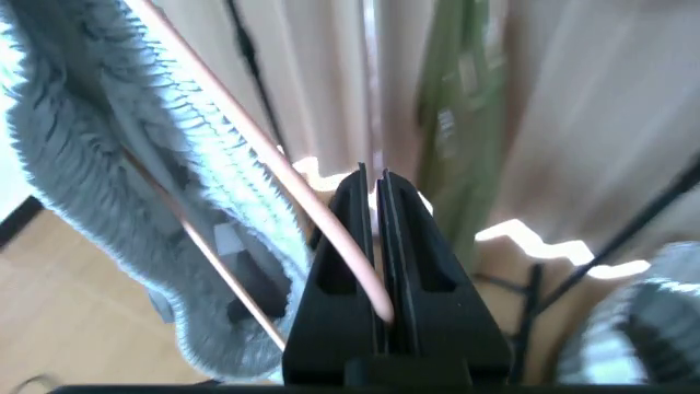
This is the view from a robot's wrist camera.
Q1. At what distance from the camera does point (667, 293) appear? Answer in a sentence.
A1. It's about 68.9 centimetres away.

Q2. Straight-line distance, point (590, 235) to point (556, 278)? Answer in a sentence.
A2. The distance is about 16.0 centimetres.

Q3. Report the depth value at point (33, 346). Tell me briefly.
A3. Approximately 117.0 centimetres.

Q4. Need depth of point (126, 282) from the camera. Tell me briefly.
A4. Looks like 124.1 centimetres.

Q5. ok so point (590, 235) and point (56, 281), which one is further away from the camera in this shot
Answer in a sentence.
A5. Point (56, 281), it's more distant.

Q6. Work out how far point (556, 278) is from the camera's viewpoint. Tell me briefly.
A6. Close to 106.1 centimetres.

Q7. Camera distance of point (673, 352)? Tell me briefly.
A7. Looks like 71.9 centimetres.

